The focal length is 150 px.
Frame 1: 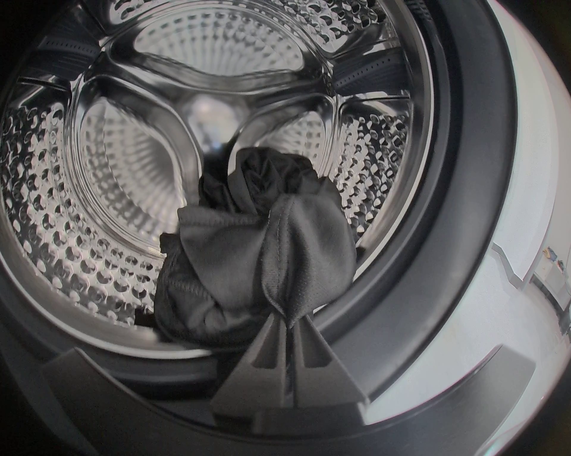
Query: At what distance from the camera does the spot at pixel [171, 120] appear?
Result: From the lens, the spot at pixel [171, 120] is about 14.7 cm away.
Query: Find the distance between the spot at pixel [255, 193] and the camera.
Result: In camera coordinates, the spot at pixel [255, 193] has a depth of 10.5 cm.
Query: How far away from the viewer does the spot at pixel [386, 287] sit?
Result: The spot at pixel [386, 287] appears at a camera distance of 10.0 cm.
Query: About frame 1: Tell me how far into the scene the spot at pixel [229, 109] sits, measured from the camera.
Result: In camera coordinates, the spot at pixel [229, 109] has a depth of 17.4 cm.
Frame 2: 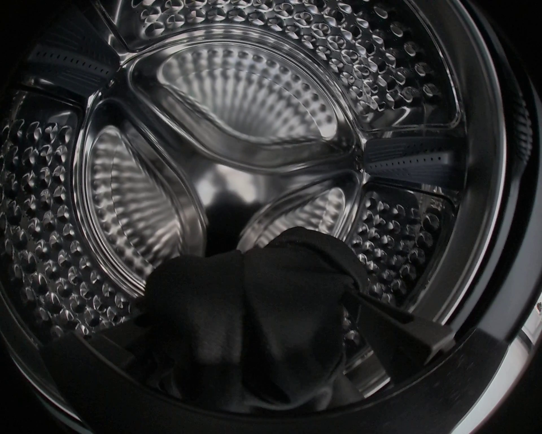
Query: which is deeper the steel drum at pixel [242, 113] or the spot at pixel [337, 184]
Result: Given the steel drum at pixel [242, 113] and the spot at pixel [337, 184], the farther one from the lens is the spot at pixel [337, 184].
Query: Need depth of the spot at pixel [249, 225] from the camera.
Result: The depth at the spot at pixel [249, 225] is 18.4 cm.
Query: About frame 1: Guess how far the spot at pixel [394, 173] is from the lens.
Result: The distance from the camera to the spot at pixel [394, 173] is 20.3 cm.
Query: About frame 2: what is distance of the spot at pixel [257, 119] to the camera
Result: From the lens, the spot at pixel [257, 119] is about 17.3 cm away.
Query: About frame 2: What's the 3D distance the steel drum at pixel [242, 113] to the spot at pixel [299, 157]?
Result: distance from the steel drum at pixel [242, 113] to the spot at pixel [299, 157] is roughly 9.6 cm
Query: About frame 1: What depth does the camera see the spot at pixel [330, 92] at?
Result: The range from the camera to the spot at pixel [330, 92] is 24.4 cm.
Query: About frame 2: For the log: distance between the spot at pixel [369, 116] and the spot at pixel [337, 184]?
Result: A string stretched from the spot at pixel [369, 116] to the spot at pixel [337, 184] would measure 13.2 cm.
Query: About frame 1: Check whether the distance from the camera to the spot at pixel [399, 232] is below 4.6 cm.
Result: Nope
